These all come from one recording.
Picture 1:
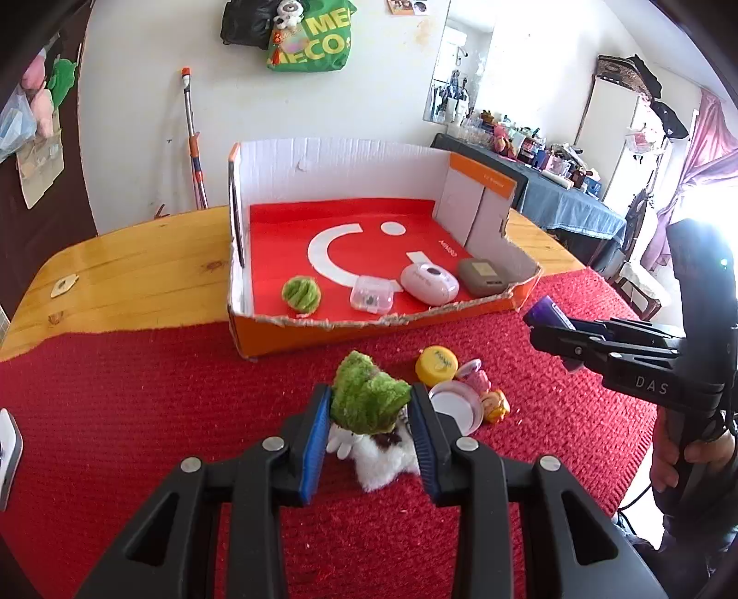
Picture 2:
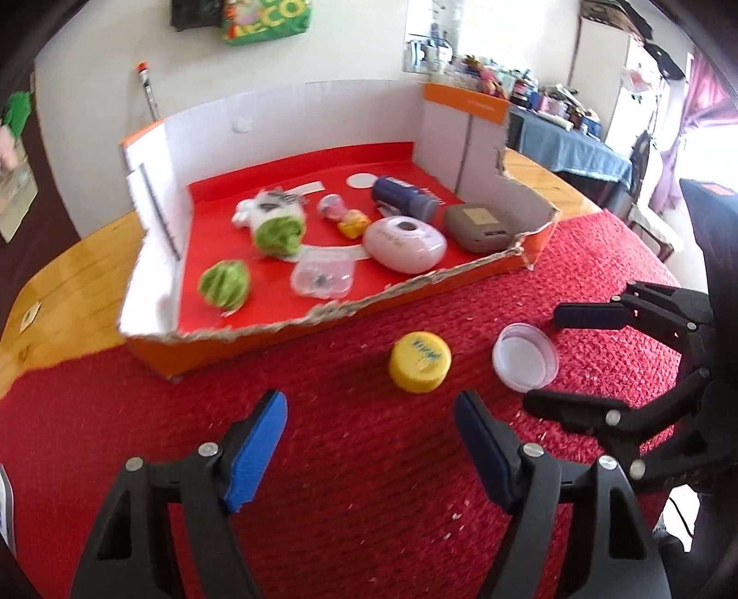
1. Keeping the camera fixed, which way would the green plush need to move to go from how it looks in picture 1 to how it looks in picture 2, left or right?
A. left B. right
A.
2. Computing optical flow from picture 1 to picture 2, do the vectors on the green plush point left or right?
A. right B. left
B.
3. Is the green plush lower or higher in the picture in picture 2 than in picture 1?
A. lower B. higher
B.
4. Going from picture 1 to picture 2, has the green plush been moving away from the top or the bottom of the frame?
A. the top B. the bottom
B.
